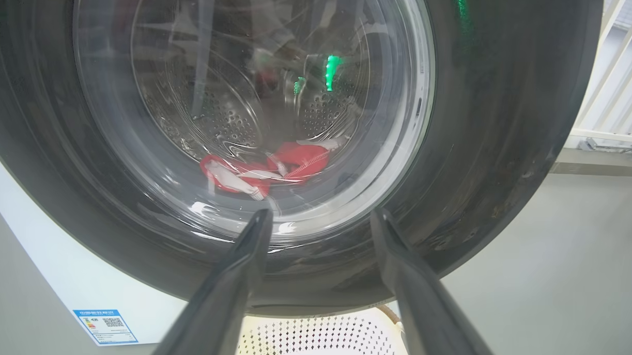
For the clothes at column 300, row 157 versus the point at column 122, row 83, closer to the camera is the point at column 122, row 83.
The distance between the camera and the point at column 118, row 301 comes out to 14.5in.
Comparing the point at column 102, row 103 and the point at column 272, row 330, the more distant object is the point at column 272, row 330.
